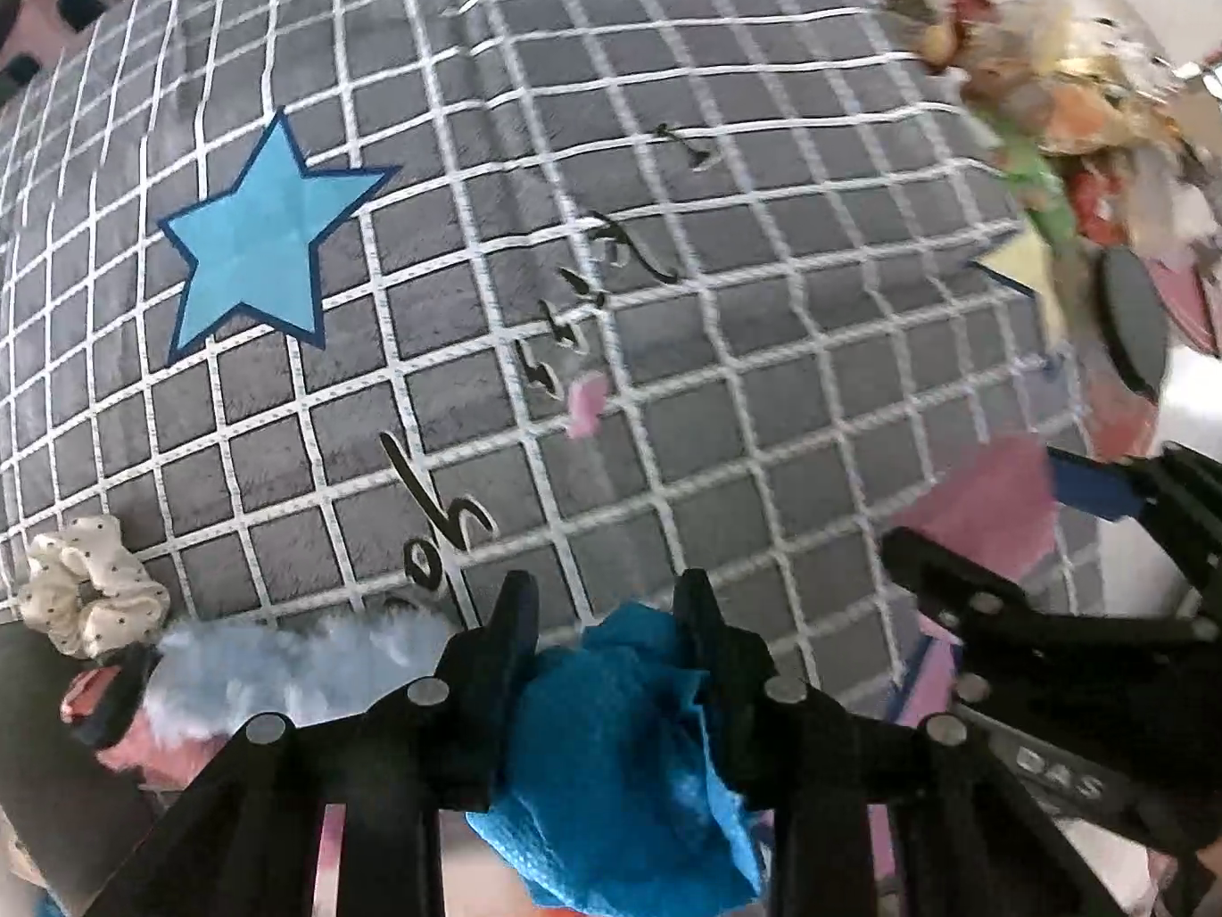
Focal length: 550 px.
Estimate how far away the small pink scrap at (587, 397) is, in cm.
21.2
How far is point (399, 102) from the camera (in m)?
0.212
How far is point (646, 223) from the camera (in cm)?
21.9
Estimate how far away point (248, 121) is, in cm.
20.3
